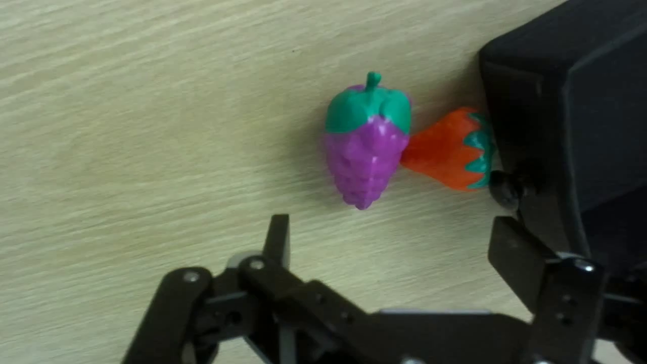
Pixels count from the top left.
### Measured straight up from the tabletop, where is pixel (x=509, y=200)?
Approx. 43 mm.

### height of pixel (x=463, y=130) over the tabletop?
Approx. 36 mm.

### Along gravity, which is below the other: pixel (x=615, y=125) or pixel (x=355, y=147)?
Pixel (x=615, y=125).

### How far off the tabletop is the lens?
Approx. 206 mm.

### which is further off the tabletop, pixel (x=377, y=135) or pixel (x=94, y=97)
Pixel (x=377, y=135).

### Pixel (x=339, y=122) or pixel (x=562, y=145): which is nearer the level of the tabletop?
Pixel (x=339, y=122).

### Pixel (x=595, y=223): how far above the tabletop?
Approx. 23 mm.

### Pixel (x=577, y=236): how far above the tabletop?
Approx. 65 mm.

